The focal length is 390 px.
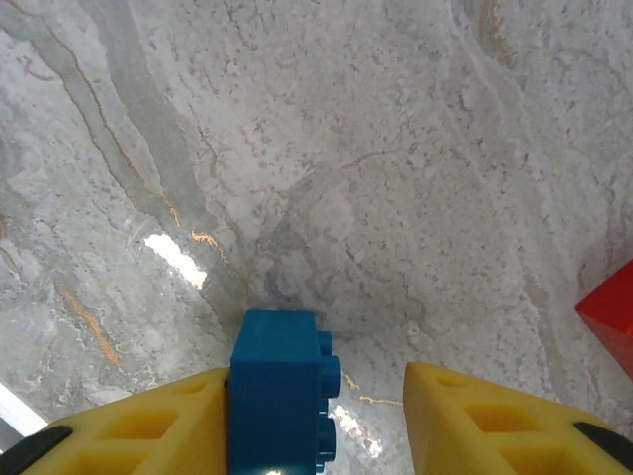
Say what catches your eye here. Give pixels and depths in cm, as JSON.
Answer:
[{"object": "blue lego", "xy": [282, 391], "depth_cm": 7.9}]

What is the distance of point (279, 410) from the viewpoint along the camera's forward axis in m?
0.079

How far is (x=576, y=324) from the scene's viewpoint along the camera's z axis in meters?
0.112

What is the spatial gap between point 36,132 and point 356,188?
0.288 feet

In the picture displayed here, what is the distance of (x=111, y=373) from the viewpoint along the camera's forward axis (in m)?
0.113

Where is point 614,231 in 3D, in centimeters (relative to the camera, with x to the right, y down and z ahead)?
(8.5, -0.2, 10.9)

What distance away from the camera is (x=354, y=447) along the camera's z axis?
117 millimetres

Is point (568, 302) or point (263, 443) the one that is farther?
point (568, 302)

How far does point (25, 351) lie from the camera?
4.39 inches

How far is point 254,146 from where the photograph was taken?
4.11 inches

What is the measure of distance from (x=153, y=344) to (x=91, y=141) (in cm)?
5.9

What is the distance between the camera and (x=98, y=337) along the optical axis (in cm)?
11.1

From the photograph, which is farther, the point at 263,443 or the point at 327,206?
the point at 327,206

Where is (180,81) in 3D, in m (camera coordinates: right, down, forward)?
(-0.036, -0.041, 0.102)

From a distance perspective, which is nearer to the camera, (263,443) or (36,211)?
(263,443)

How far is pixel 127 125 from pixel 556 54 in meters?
0.117

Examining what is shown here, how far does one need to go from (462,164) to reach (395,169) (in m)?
0.019

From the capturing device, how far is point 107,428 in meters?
0.064
